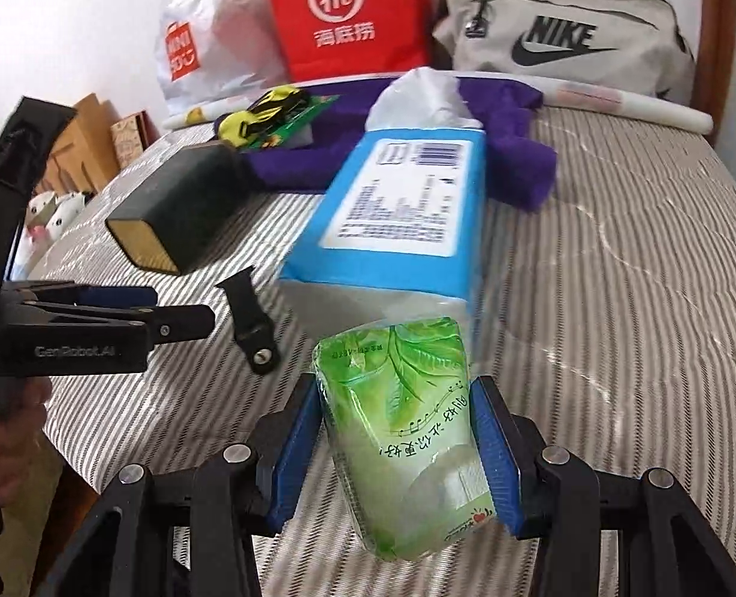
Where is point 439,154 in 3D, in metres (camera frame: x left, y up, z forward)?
(-0.043, 0.090, 0.214)

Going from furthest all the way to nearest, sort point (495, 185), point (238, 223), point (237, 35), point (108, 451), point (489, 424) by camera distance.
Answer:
point (237, 35)
point (238, 223)
point (495, 185)
point (108, 451)
point (489, 424)

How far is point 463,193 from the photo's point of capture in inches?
7.29

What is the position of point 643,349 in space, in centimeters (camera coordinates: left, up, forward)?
(-15.4, -3.1, 16.5)

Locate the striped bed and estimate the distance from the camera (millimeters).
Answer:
[658, 301], 183 millimeters

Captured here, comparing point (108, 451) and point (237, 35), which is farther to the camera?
point (237, 35)

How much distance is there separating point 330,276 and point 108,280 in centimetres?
29.3

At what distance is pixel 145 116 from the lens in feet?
2.64

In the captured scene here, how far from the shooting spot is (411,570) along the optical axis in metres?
0.13

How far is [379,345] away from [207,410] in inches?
5.41

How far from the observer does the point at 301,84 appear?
0.47 m

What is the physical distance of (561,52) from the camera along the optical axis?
34.2 centimetres

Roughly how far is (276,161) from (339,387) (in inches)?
10.25

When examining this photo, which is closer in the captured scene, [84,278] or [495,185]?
[495,185]

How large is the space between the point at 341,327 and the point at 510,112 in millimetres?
260

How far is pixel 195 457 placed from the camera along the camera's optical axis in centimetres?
18.0

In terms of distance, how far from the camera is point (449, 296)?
5.76 inches

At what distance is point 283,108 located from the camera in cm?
34.5

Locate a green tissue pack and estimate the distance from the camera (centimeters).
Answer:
[401, 432], 10.8 centimeters
